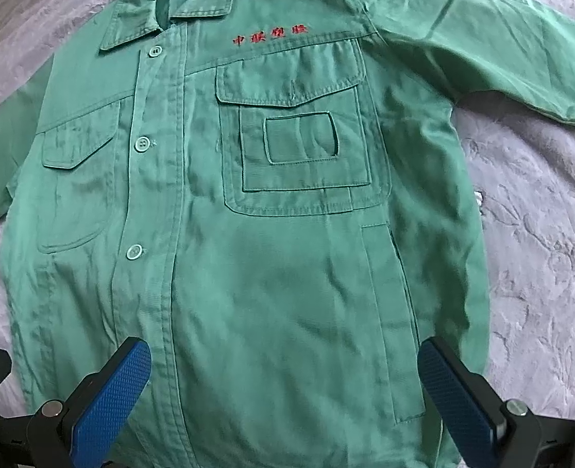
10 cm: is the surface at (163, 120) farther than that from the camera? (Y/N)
Y
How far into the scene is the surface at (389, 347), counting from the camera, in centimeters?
19.3
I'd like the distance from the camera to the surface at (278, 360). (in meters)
0.202
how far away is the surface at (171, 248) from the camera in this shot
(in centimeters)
24.0
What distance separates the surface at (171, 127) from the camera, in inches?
9.8
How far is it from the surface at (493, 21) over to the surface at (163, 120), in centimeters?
33.6
